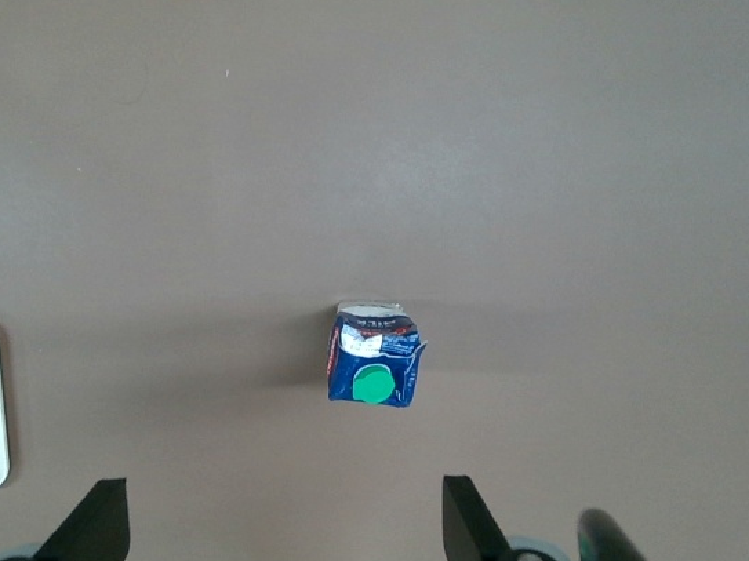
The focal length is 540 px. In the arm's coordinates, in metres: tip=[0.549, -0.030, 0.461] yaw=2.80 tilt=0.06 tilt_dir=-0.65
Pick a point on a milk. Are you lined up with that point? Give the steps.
Milk: pixel (373, 360)
Where the gripper would land: (330, 303)
Offset right in the picture ≈ 0.039 m
Offset up in the picture ≈ -0.021 m
Picture right, in the arm's axes = (cos(yaw), sin(yaw)) = (cos(2.80), sin(2.80)) = (-0.942, 0.335)
Picture up, in the arm's axes = (-sin(yaw), cos(yaw)) = (-0.335, -0.942)
Move = offset right × picture right + offset up × picture up = 0.039 × (-0.942, 0.335) + (-0.021) × (-0.335, -0.942) = (-0.030, 0.033) m
Target = tip + move = (0.549, -0.030) + (-0.030, 0.033) = (0.519, 0.003) m
Distance to move = √((-0.030)² + 0.033²) = 0.045 m
Lined up (within 0.02 m)? 0.045 ≥ 0.02, so no
